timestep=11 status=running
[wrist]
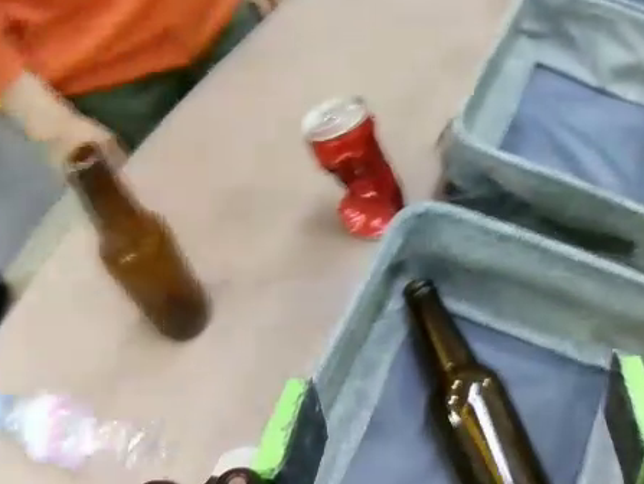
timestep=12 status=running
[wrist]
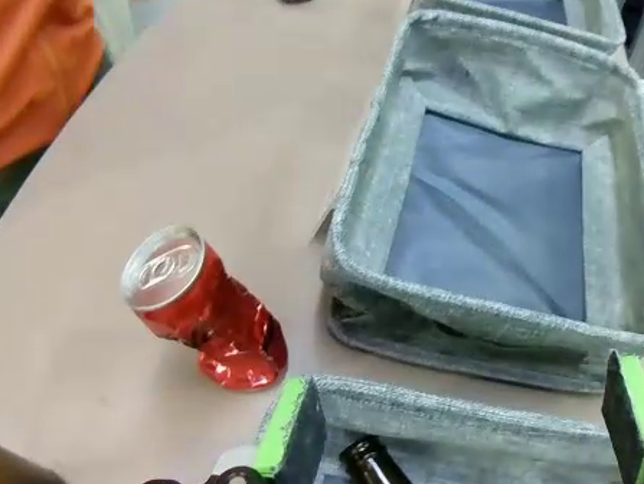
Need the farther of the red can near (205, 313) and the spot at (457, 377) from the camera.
the spot at (457, 377)
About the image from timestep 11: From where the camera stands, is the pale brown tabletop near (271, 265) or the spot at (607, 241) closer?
the spot at (607, 241)
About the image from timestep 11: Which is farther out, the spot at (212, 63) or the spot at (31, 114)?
the spot at (212, 63)
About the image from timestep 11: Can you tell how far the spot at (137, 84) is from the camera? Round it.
around 68 cm
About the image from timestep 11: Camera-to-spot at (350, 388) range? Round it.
around 37 cm
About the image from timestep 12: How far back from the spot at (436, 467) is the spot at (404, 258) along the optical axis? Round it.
around 10 cm
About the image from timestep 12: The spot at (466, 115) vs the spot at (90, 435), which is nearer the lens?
the spot at (90, 435)
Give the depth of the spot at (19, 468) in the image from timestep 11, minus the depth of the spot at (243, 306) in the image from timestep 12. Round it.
7 cm
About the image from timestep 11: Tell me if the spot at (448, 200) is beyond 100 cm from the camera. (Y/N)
N
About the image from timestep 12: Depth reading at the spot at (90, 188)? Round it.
around 45 cm
